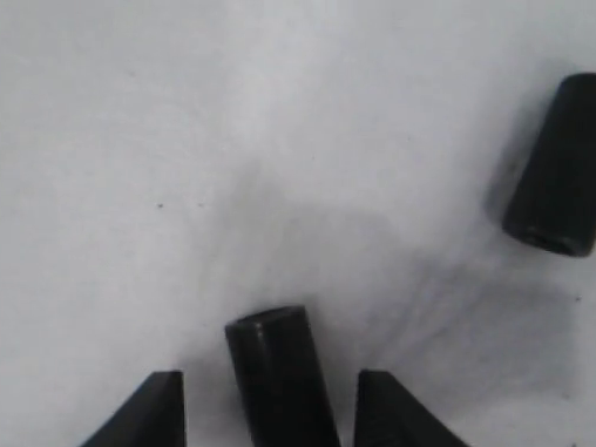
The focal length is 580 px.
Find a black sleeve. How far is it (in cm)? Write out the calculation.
Location: (284, 395)
Opposite edges: (243, 409), (325, 388)
Size in the image = sqrt((325 - 243)**2 + (409 - 388)**2) = 85 px
Physical size ~ 1.8 cm
Distance from the camera = focal length * physical size / size in the image = 580 * 1.8 / 85 = 12.3 cm
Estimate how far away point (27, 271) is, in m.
0.126
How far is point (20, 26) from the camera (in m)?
0.125
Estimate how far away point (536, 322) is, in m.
0.127
